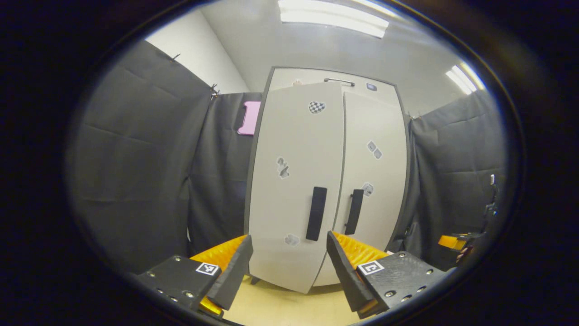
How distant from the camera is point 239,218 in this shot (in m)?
0.973

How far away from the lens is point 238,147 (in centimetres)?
105.1

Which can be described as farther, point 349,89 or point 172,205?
point 172,205

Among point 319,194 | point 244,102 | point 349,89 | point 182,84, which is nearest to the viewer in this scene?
point 319,194

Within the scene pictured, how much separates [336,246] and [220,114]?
132.2 cm

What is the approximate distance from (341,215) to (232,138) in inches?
39.60

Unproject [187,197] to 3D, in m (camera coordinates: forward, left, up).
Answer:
(0.911, 0.799, -0.292)

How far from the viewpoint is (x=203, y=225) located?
0.936 m

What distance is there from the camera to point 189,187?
0.964 metres

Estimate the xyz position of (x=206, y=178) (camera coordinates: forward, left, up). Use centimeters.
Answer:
(98.7, 64.6, -12.4)

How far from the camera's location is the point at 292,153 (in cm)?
39.2

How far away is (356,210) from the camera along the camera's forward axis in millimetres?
310

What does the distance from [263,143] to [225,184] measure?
722 millimetres

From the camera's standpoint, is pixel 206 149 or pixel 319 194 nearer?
pixel 319 194

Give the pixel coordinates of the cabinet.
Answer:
(326, 181)

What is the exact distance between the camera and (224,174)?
1.010 meters

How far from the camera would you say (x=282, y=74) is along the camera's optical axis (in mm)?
473

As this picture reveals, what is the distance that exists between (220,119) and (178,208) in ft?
2.956
